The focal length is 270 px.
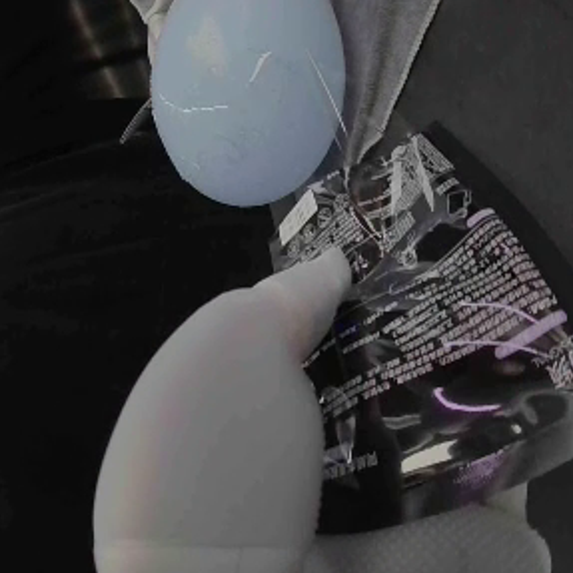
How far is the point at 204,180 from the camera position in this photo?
219 mm

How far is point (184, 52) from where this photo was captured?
0.163m

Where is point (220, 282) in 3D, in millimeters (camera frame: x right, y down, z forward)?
(-207, -13, 849)

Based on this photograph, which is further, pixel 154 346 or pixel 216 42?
pixel 154 346

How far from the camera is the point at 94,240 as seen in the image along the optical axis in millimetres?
872

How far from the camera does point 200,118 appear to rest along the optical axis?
0.185 meters

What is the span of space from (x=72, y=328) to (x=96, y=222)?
38.8 cm

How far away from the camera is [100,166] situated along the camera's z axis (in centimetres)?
110.0

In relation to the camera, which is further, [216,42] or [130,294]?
[130,294]

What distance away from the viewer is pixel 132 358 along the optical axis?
0.664 metres

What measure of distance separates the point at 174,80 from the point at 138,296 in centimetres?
71.7

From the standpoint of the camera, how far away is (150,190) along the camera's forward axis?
104.0 cm

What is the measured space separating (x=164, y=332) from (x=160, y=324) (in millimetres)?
28

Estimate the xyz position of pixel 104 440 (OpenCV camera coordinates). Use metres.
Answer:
(-0.450, 0.277, 0.535)

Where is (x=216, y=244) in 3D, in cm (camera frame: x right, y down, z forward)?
(-24.0, -11.9, 92.8)

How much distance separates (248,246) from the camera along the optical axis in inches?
37.27

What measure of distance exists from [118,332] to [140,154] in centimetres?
78.3

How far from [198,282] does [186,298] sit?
0.060 m

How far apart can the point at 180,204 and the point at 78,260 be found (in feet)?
1.347

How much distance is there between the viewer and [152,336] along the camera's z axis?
2.330ft
